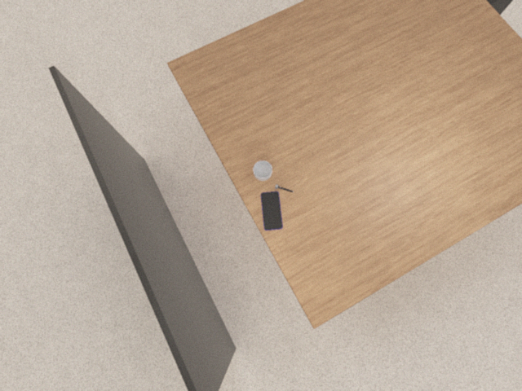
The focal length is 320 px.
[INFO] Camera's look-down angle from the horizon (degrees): 75 degrees
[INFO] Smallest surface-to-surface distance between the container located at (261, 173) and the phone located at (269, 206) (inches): 1.8 in
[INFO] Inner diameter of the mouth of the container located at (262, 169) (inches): 2.6 in
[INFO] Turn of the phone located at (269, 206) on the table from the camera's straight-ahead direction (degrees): 4 degrees
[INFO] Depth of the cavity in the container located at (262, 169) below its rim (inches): 1.0 in
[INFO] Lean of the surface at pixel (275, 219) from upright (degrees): 90 degrees
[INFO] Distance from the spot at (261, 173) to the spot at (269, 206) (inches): 5.2 in
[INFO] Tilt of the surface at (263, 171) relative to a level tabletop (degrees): 0 degrees
